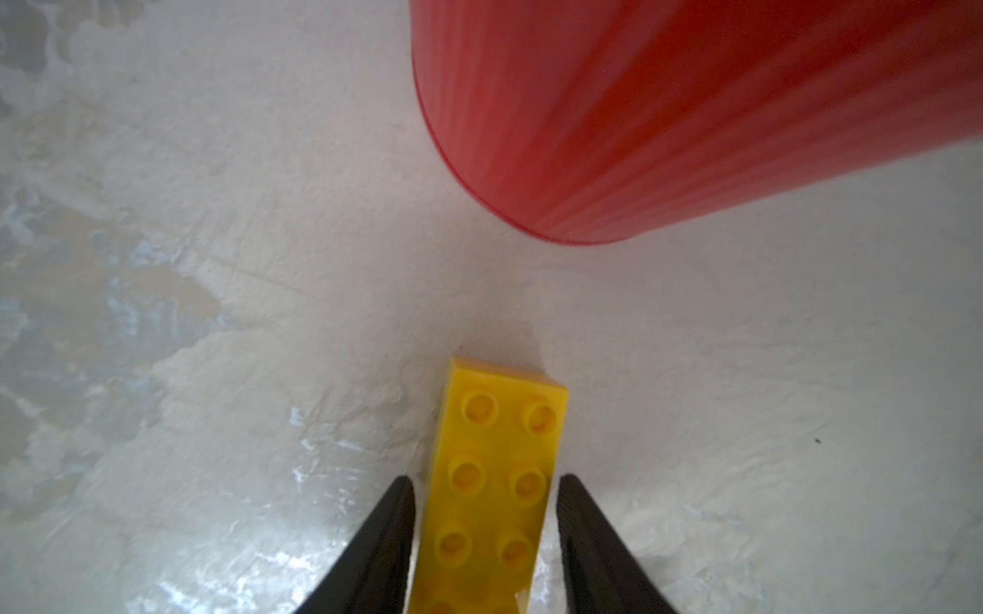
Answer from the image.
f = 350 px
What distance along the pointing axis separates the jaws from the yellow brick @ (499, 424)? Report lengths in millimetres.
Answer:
7 mm
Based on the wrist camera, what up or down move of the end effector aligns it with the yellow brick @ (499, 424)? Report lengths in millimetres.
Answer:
up 19 mm
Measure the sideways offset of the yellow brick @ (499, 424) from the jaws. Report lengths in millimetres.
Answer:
right 3 mm
